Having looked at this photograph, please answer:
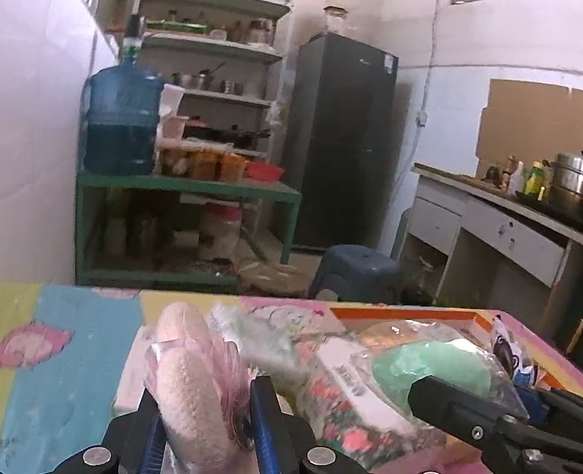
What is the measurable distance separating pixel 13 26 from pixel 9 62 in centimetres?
6.3

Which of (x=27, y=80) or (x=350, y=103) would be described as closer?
(x=27, y=80)

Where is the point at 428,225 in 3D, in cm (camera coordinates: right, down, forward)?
(62.0, -6.7, 158.4)

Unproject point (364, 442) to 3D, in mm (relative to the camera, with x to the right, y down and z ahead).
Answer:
(52, 126, 204)

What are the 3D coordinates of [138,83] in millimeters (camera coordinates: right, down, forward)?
(-500, -555, 1128)

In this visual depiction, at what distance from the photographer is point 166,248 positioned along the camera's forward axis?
1.874 meters

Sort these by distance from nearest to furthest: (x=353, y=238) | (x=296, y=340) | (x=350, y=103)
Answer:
(x=296, y=340)
(x=350, y=103)
(x=353, y=238)

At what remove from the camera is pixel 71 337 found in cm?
30.7

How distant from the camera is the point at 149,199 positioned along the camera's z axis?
1964mm

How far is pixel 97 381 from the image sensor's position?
26.1 centimetres

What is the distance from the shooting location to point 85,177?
1097 mm

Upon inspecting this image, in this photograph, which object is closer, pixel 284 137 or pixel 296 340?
pixel 296 340

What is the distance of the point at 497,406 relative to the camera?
11.7 centimetres

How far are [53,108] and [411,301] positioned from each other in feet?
5.381

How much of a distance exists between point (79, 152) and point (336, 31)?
6.909ft

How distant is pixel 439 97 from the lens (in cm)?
221.8

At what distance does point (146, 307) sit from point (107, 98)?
1006 millimetres

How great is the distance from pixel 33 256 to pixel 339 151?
6.741ft

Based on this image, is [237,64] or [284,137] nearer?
[237,64]

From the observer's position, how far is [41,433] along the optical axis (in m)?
0.189

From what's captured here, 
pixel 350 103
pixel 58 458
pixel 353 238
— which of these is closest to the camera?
pixel 58 458

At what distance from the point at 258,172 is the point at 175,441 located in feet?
5.085

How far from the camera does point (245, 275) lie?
115.9 cm
